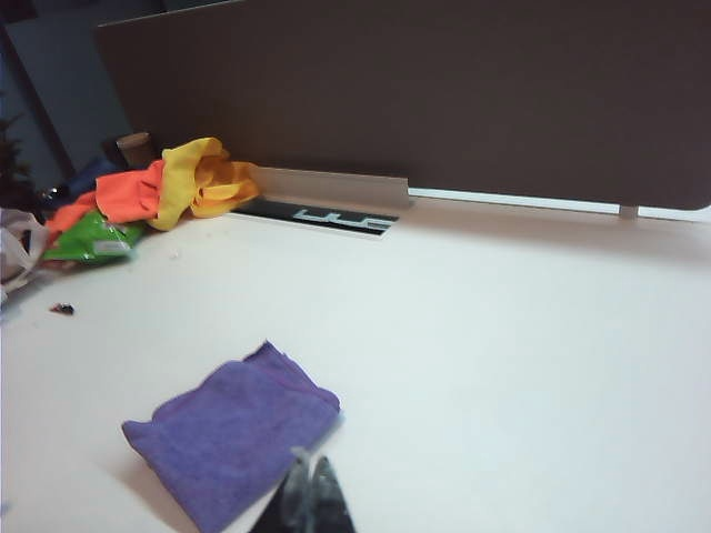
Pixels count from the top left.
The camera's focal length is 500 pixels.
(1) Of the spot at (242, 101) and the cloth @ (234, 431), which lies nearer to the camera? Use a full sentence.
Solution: Measured from the camera, the closer of the spot at (242, 101) and the cloth @ (234, 431) is the cloth @ (234, 431).
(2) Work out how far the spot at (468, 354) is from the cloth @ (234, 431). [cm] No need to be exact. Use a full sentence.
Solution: As the crow flies, the spot at (468, 354) to the cloth @ (234, 431) is 24 cm.
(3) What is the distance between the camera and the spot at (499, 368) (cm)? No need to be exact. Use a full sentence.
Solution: The spot at (499, 368) sits 50 cm from the camera.
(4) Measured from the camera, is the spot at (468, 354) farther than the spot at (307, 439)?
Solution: yes
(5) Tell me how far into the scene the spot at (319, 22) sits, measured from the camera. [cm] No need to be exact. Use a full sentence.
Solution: Measured from the camera, the spot at (319, 22) is 75 cm away.
